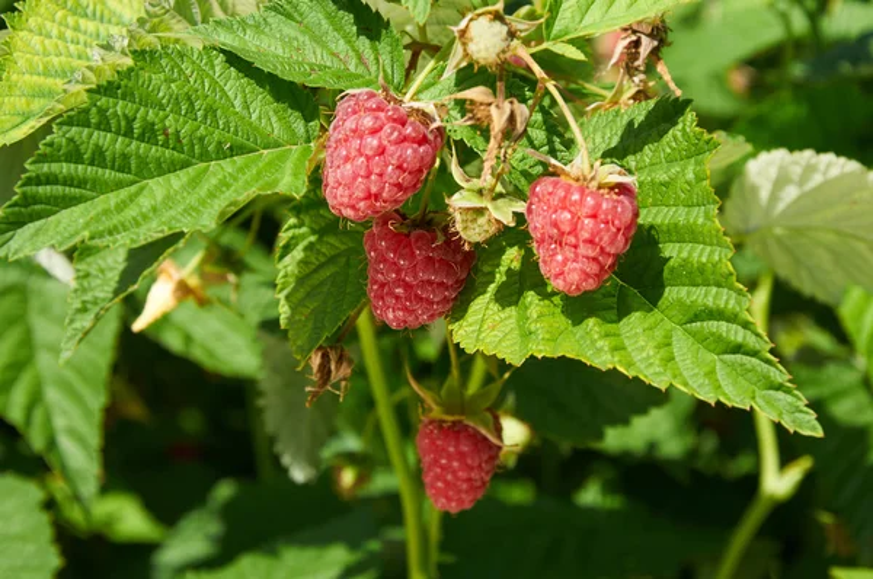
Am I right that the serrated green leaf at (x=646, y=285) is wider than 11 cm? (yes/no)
no
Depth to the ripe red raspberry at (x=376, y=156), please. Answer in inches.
Maybe 10.3 in.
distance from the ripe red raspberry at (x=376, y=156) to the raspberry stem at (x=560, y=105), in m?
Best guess: 0.034 m.
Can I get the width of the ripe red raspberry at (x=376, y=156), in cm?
Maybe 2.1 cm.
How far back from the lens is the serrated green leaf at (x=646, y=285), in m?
0.280 m, roughly.
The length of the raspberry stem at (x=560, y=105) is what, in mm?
I make the raspberry stem at (x=560, y=105) about 25 mm.
